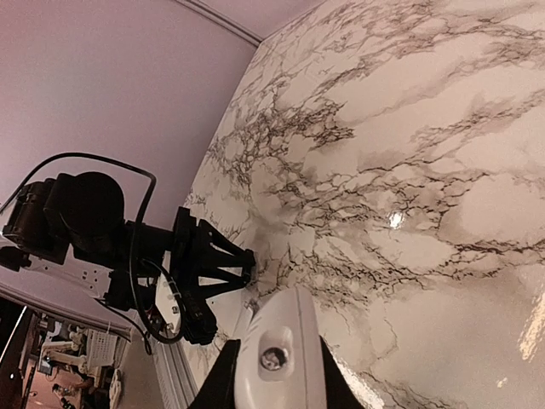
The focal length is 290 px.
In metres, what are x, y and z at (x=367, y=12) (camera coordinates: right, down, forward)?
(0.147, -0.274, 0.345)

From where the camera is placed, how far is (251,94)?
2.061 ft

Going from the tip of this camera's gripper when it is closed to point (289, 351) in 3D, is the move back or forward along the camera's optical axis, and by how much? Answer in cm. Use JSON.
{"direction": "back", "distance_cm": 3.6}

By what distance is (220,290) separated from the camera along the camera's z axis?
329 mm

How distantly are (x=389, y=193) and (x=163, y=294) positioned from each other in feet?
0.750

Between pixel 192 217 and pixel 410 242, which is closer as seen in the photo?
pixel 410 242

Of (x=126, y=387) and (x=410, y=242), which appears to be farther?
(x=126, y=387)

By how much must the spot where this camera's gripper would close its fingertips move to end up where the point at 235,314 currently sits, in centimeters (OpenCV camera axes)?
(-4.0, 8.9, 25.4)

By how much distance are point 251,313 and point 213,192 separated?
12.97 inches

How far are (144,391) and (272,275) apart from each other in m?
0.506

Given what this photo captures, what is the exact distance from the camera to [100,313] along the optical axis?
785 millimetres

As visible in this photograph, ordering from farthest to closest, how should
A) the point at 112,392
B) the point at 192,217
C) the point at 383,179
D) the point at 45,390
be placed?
1. the point at 45,390
2. the point at 112,392
3. the point at 192,217
4. the point at 383,179

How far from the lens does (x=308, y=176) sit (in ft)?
1.075

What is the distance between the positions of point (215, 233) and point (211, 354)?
17.3 cm

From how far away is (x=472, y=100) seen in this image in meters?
0.176

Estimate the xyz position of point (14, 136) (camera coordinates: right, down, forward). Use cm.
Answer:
(-68.8, -18.0, 58.6)

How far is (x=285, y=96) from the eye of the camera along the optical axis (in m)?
0.467

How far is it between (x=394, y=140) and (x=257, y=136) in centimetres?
30.0

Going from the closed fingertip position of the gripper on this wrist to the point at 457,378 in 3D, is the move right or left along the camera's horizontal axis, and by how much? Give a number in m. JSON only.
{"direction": "right", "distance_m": 0.108}

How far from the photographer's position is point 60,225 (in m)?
0.219

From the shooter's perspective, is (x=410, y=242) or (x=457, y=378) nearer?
(x=457, y=378)

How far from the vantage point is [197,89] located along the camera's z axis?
797mm

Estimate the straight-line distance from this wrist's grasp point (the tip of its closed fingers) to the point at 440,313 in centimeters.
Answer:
12.1

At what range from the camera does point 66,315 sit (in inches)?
28.77

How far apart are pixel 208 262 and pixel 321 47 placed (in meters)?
0.371

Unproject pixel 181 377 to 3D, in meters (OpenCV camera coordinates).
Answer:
(-0.136, 0.284, 0.406)

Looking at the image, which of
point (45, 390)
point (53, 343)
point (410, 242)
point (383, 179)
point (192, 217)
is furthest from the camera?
point (45, 390)
